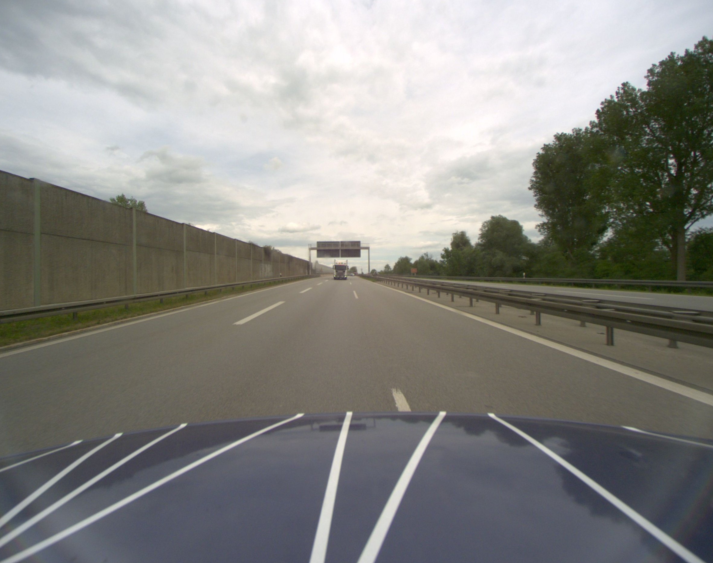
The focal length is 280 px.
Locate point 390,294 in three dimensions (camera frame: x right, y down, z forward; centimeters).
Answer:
(224, 85, 1880)

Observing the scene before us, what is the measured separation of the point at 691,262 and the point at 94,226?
63.3m

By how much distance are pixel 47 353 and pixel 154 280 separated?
8737 mm

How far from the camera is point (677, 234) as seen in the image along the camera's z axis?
36.7 meters

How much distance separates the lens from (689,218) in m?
34.9

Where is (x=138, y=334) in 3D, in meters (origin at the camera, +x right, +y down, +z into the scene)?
(-6.19, 1.50, 7.69)

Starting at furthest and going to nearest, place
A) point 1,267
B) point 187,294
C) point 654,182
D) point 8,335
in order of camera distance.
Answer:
point 654,182 > point 187,294 > point 1,267 > point 8,335

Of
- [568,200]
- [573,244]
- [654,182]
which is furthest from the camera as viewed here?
[573,244]

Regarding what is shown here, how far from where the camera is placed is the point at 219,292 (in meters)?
18.6

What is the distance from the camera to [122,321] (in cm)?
906

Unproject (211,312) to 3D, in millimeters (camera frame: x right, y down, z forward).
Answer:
(-6192, 1309, 11602)

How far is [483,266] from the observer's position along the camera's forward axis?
75744 mm

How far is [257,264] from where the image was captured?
30123mm

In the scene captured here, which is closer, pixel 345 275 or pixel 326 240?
pixel 345 275

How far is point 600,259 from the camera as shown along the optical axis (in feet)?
177

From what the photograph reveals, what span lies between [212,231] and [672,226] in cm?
5243

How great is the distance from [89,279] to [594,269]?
64975 mm

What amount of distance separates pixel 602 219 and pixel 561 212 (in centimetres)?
1519

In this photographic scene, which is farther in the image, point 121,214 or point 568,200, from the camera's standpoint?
point 568,200

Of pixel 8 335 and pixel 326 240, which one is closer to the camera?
pixel 8 335

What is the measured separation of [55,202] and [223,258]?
1283 cm

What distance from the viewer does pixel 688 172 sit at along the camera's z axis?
111ft

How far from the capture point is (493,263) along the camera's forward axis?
66.9 metres
